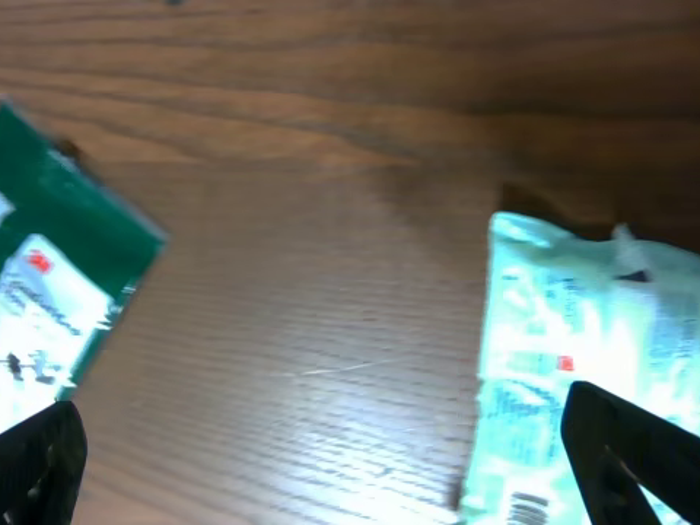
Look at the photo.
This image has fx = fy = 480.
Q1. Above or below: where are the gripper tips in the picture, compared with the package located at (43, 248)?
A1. below

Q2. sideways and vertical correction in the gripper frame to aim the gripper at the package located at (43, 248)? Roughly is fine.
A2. 0.15 meters to the left; 0.03 meters down

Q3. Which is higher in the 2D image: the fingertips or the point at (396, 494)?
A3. the fingertips

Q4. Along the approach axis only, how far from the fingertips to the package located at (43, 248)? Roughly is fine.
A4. around 0.17 meters

